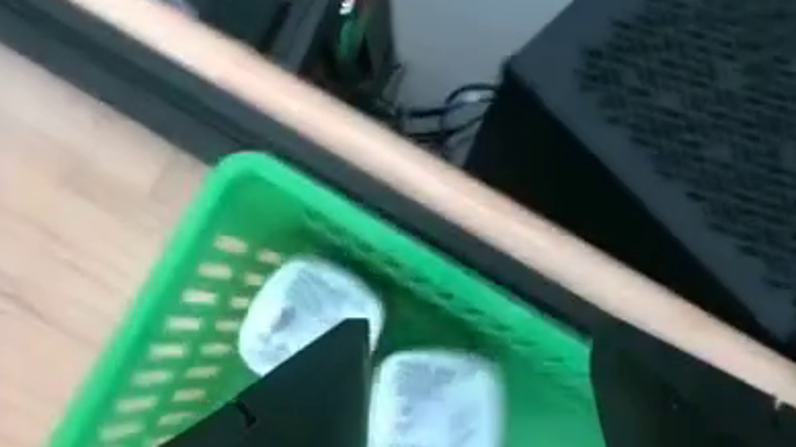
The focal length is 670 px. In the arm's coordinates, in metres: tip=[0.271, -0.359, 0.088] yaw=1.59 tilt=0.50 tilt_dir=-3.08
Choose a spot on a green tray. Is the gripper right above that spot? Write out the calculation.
Green tray: at (167, 380)
Spot straight below the gripper: (460, 334)
Offset right in the picture ~ -0.068 m
Offset up in the picture ~ -0.010 m
Picture right, in the arm's axes = (cos(yaw), sin(yaw)) = (cos(1.59), sin(1.59)) = (-0.019, 1.000)
Picture up, in the arm's axes = (-sin(yaw), cos(yaw)) = (-1.000, -0.019)
Move = offset right * picture right + offset up * picture up = -0.068 * (-0.019, 1.000) + (-0.010) * (-1.000, -0.019) = (0.011, -0.068) m
New position = tip + move = (0.271, -0.359) + (0.011, -0.068) = (0.282, -0.427) m
Length of the move = sqrt(0.011**2 + (-0.068)**2) = 0.069 m
Lined up (within 0.02 m)? 0.069 >= 0.02, so no
